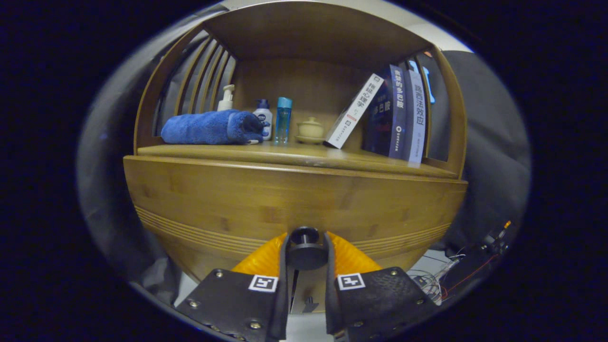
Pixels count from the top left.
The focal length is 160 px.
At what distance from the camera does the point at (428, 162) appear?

Its depth is about 26.0 centimeters.

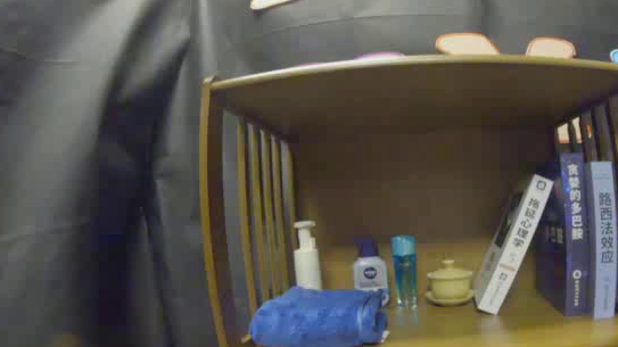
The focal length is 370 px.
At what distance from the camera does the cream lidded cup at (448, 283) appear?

Its depth is about 59.5 centimeters.

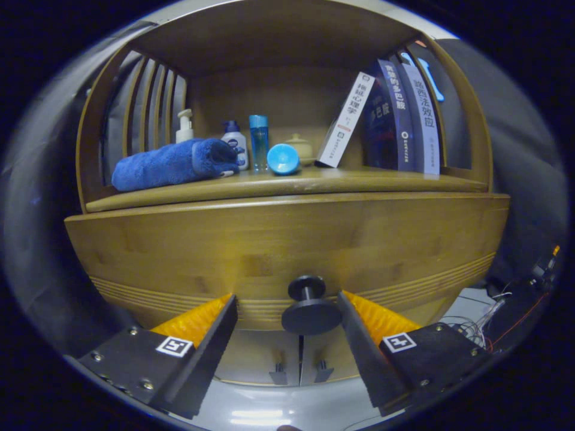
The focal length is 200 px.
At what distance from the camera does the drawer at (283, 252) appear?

Its depth is about 13.5 centimeters.

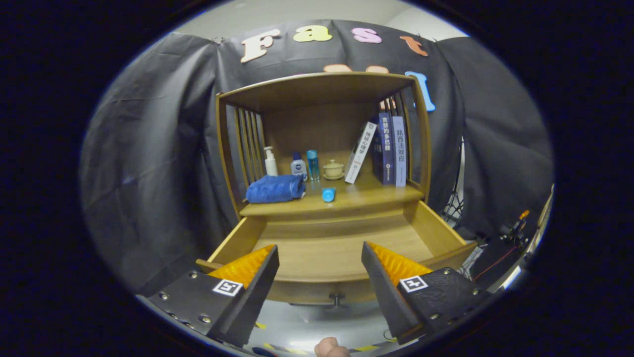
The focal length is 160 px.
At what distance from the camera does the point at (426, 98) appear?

Its depth is about 63.4 centimeters.

